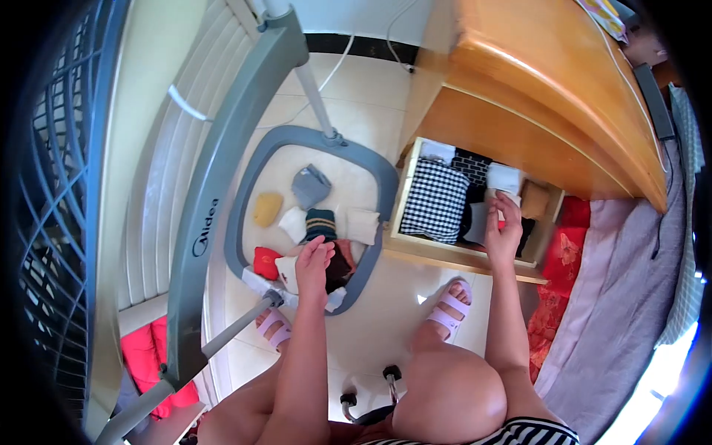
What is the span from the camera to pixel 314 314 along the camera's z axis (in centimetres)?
35.0

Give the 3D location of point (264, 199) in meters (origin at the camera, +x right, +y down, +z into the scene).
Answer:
(-0.252, -0.063, 0.549)

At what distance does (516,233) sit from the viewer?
0.329 metres

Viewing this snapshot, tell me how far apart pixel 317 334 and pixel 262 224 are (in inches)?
13.17

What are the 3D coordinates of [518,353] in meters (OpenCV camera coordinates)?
(0.258, 0.214, 0.266)

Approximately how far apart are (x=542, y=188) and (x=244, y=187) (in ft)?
2.594

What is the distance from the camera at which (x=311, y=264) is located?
0.390 m

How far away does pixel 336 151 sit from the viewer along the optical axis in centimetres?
55.5

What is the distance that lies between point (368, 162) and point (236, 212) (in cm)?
37.9

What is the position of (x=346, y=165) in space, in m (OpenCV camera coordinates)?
(-0.041, -0.153, 0.584)

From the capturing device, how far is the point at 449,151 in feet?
1.423

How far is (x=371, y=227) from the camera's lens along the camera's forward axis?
0.544 metres

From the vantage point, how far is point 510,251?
13.09 inches

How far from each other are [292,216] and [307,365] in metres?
0.365

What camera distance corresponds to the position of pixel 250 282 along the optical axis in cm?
55.7

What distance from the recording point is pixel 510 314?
0.308 metres

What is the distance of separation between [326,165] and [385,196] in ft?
0.585
